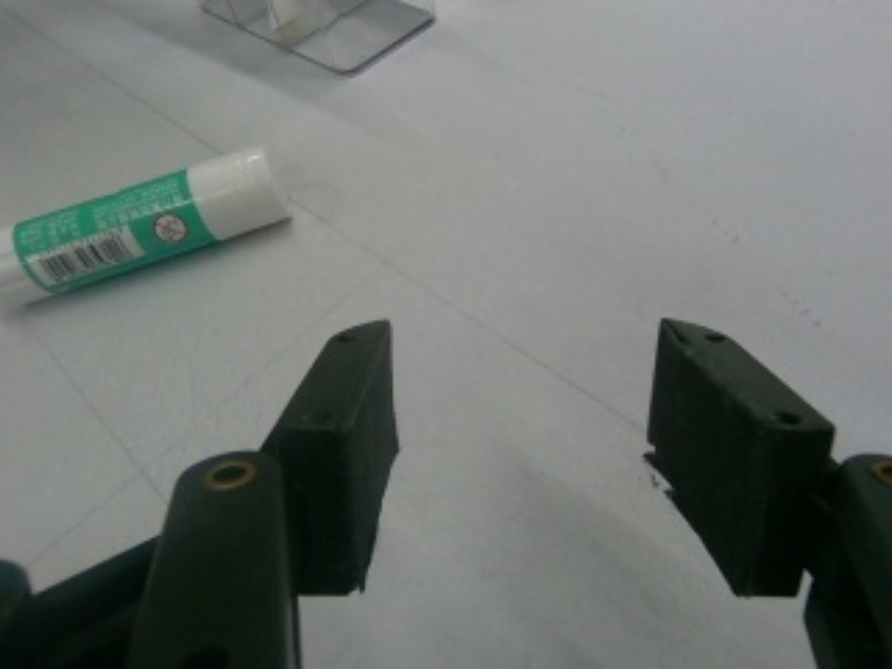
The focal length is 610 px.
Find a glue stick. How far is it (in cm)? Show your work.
Position in the image: (193, 207)
Edges: (114, 194), (137, 265)
Size in pixels = √((137 − 114)² + (265 − 194)²) = 75 px
Physical size ≈ 2.3 cm
Depth = focal length × physical size ÷ size in pixels = 610 × 2.3 ÷ 75 = 18.7 cm
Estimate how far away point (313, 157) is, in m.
0.23
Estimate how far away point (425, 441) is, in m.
0.16
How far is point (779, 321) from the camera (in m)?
0.17
